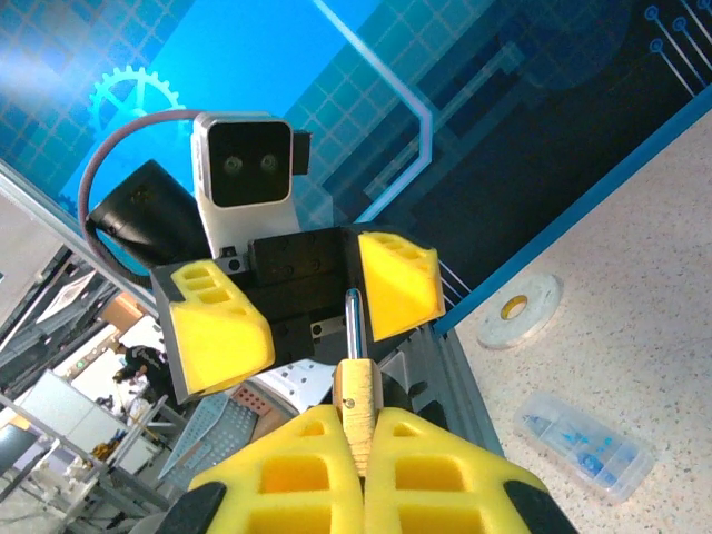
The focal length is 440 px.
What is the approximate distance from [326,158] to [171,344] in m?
0.549

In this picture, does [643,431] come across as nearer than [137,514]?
Yes

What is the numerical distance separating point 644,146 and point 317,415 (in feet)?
2.393

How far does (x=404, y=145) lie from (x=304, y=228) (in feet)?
0.671

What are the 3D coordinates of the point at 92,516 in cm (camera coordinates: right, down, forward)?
(-190.5, 176.5, 309.9)

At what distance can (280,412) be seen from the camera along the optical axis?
0.848 m

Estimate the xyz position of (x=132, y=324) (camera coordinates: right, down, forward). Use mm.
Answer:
(-2376, 558, 4579)

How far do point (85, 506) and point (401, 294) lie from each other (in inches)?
145.50

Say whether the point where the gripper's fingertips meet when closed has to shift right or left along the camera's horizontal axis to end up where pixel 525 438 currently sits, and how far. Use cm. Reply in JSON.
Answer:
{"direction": "right", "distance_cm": 15.8}

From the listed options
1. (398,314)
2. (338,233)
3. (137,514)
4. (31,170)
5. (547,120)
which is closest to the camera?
(398,314)

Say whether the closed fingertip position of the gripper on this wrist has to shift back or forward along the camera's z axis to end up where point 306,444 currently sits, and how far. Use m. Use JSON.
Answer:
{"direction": "back", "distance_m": 0.018}

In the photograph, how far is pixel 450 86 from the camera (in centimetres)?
63.0

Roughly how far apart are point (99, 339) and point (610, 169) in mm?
5019

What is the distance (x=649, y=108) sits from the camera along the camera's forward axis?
0.635 metres

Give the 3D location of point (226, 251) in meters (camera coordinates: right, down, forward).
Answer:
(-0.068, -0.010, 0.226)

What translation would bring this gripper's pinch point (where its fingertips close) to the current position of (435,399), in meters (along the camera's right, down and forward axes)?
(0.100, 0.133, 0.475)

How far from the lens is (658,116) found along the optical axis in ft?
2.096

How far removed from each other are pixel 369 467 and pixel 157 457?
4356 mm

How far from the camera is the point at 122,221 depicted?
254mm

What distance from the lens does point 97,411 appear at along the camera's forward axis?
13.668ft

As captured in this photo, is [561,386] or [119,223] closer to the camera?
[119,223]

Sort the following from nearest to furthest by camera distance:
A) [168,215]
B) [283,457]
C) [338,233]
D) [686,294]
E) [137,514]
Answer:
[283,457] < [338,233] < [168,215] < [686,294] < [137,514]

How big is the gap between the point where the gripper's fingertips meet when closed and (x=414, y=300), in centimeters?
10.8

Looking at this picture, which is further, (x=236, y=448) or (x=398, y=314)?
(x=236, y=448)

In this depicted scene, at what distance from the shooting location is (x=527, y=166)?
0.667 meters

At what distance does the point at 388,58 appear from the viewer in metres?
0.619

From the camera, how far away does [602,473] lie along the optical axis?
0.312 m
